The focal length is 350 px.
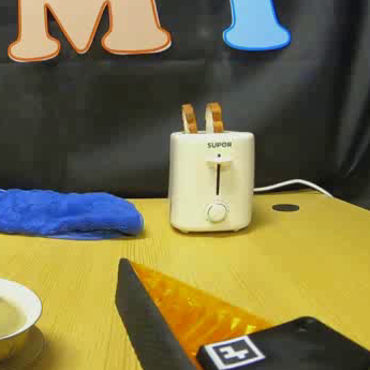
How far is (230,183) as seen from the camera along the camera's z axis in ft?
1.696

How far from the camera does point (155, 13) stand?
69.2cm

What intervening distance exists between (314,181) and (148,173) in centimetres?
41.3

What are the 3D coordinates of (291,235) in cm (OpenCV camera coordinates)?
(17.5, 9.4, 52.4)

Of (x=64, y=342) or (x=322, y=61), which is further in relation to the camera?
(x=322, y=61)

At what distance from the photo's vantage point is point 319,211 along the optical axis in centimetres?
63.7

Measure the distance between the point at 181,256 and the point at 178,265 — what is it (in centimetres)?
3.0

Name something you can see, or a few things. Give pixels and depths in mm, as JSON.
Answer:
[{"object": "blue cloth", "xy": [43, 211], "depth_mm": 539}, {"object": "toaster", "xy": [210, 179], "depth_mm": 516}]

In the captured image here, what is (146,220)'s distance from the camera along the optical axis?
624 mm

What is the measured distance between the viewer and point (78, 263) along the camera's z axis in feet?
1.362

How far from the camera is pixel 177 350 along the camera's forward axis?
0.093 m

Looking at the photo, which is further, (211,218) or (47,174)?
(47,174)

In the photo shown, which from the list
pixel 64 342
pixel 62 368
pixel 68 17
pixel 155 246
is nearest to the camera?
pixel 62 368

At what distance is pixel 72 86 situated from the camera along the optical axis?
0.720 metres

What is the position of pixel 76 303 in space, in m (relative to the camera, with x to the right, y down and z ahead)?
(-0.095, 0.138, 0.313)

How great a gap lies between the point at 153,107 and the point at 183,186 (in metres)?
0.310

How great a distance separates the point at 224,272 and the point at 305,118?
0.507 m

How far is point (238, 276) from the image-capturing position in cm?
39.5
